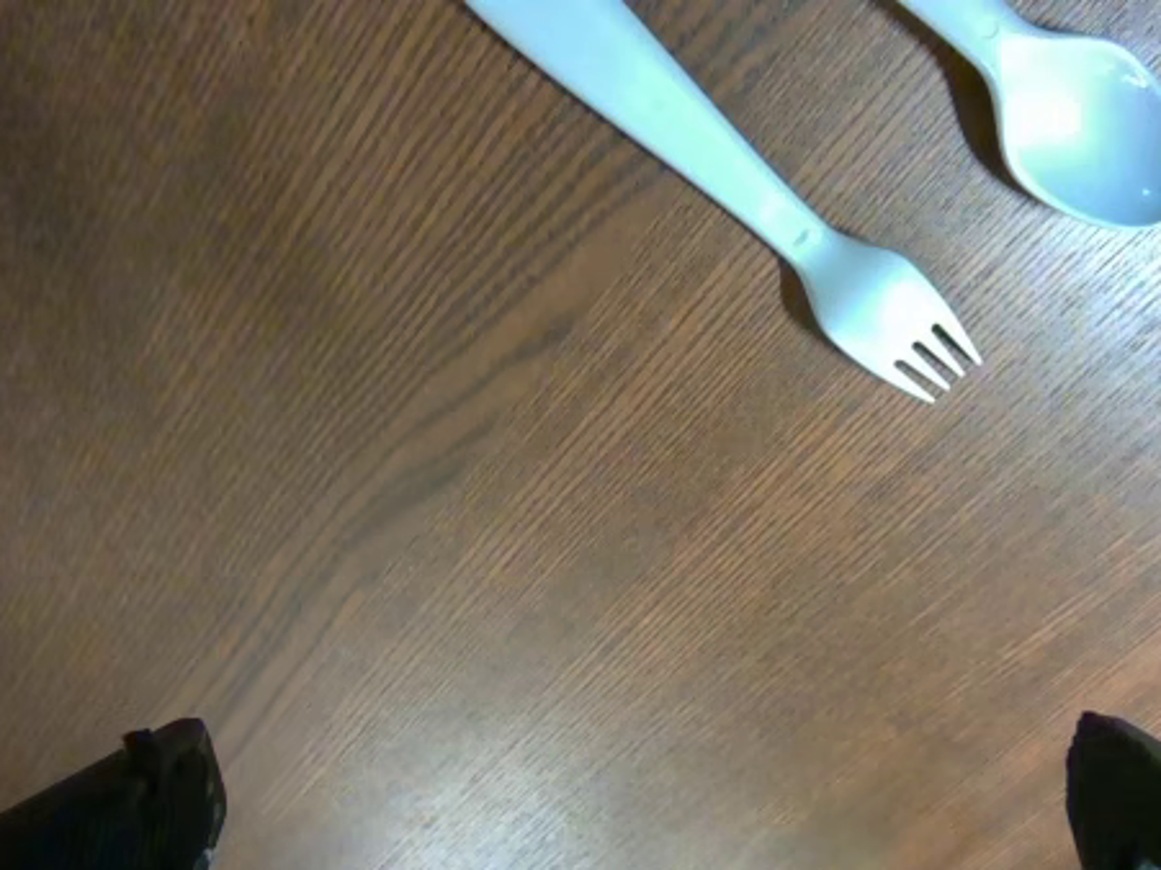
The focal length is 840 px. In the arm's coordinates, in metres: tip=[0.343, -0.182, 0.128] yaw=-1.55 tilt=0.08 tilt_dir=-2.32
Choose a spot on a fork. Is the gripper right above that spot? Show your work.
Fork: at (884, 317)
Going straight down, the gripper lands at: (596, 350)
Gap right in the image ≈ 0.069 m
Gap up in the image ≈ 0.012 m
Image right, in the arm's axes = (cos(yaw), sin(yaw)) = (cos(-1.55), sin(-1.55)) = (0.021, -1.000)
Image up, in the arm's axes = (-sin(yaw), cos(yaw)) = (1.000, 0.021)
Move = gap right × image right + gap up × image up = 0.069 × (0.021, -1.000) + 0.012 × (1.000, 0.021) = (0.013, -0.069) m
Goal = tip + move = (0.343, -0.182) + (0.013, -0.069) = (0.356, -0.251) m
Length of the move = √(0.013² + (-0.069)²) = 0.070 m
Lined up (within 0.02 m)? 0.070 ≥ 0.02, so no
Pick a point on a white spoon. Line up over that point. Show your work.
White spoon: at (1097, 142)
Going straight down, the gripper lands at: (596, 350)
Gap right in the image ≈ 0.113 m
Gap up in the image ≈ 0.052 m
Image right, in the arm's axes = (cos(yaw), sin(yaw)) = (cos(-1.55), sin(-1.55)) = (0.021, -1.000)
Image up, in the arm's axes = (-sin(yaw), cos(yaw)) = (1.000, 0.021)
Move = gap right × image right + gap up × image up = 0.113 × (0.021, -1.000) + 0.052 × (1.000, 0.021) = (0.054, -0.112) m
Goal = tip + move = (0.343, -0.182) + (0.054, -0.112) = (0.397, -0.294) m
Length of the move = √(0.054² + (-0.112)²) = 0.124 m
Lined up before the move (within 0.02 m)? 0.124 ≥ 0.02, so no
